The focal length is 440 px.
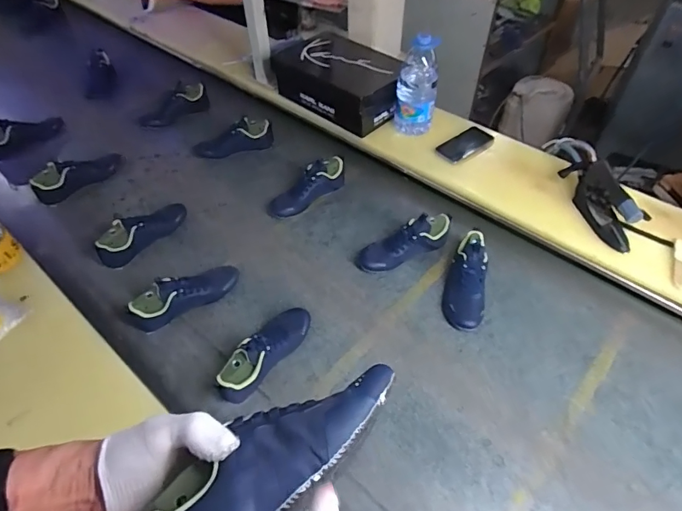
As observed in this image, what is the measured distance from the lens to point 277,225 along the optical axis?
1.034 meters

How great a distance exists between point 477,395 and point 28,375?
782 mm

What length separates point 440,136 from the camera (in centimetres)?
116.6

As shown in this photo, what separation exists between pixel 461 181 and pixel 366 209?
0.249 m

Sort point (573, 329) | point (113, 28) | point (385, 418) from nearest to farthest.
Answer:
point (385, 418) → point (573, 329) → point (113, 28)

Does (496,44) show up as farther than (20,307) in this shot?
Yes

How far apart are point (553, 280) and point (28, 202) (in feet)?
4.380

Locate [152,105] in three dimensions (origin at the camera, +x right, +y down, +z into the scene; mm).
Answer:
(-563, -450, 1312)

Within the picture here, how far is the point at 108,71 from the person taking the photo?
1.473 metres

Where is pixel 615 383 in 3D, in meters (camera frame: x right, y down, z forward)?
(0.501, 0.233, 0.800)

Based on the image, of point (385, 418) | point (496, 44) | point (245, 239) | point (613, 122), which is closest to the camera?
point (385, 418)

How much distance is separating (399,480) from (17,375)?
0.671 meters

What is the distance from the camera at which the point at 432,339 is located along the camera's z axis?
2.801 feet

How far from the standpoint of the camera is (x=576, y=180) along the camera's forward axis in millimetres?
1037

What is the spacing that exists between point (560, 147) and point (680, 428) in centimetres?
67.2

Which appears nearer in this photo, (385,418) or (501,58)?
(385,418)

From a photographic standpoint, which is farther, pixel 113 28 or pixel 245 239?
pixel 113 28

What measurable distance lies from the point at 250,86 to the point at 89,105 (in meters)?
0.523

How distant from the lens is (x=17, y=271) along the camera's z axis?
2.984 feet

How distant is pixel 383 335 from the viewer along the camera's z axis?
874 mm

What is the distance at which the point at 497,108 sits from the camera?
2271 mm

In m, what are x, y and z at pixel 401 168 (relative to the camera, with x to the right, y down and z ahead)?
(0.160, -0.231, 1.159)

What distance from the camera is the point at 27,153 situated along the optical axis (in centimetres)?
128.0
